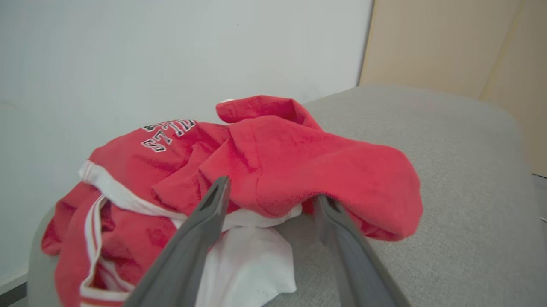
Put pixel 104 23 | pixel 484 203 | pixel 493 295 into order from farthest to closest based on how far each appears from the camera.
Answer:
pixel 104 23, pixel 484 203, pixel 493 295

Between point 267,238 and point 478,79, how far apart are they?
109.9 cm

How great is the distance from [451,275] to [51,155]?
662mm

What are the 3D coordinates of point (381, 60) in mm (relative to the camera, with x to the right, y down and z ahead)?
(540, -537, 1007)

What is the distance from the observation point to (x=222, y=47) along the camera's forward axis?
57.7cm

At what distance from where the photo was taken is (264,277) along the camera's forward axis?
13.2 cm

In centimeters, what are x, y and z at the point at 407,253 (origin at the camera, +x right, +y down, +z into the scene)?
(10.5, 6.6, 15.8)

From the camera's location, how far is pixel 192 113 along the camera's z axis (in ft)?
1.965

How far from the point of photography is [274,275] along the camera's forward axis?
13.3cm

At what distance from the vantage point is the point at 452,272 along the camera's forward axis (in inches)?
5.80

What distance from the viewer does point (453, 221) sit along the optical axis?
185mm

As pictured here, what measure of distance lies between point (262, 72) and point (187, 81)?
10.38 inches

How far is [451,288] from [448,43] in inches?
42.70

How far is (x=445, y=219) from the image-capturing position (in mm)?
187

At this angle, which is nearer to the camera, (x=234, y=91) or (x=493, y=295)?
(x=493, y=295)

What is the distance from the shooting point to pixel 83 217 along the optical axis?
14.6 centimetres

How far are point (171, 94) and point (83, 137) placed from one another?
0.717 feet

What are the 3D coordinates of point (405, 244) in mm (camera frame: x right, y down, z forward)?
(109, 61, 166)

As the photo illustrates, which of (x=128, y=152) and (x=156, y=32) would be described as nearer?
(x=128, y=152)

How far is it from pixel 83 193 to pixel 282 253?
0.186 meters

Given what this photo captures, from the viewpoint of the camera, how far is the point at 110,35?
406 mm

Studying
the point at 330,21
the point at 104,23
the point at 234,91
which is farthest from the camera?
the point at 330,21

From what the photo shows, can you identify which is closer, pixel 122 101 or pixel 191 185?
pixel 191 185
